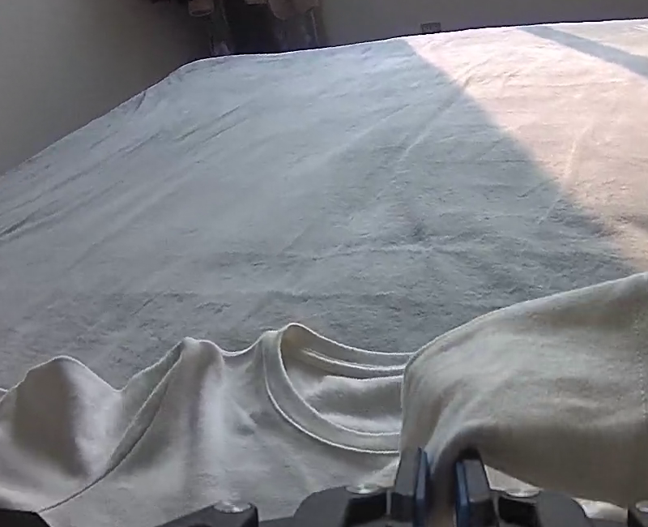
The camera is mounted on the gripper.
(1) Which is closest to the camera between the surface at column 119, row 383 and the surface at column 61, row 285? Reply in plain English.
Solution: It looks like the surface at column 119, row 383 is nearer.
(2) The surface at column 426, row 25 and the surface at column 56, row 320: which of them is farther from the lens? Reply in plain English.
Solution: The surface at column 426, row 25 is the farther one.
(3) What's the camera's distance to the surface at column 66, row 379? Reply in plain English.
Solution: Estimated at 343 millimetres.
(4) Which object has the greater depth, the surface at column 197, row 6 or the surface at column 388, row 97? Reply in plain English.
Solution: The surface at column 197, row 6 is the farther one.
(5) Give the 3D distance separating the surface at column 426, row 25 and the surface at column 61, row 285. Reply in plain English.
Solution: My estimate is 2168 millimetres.
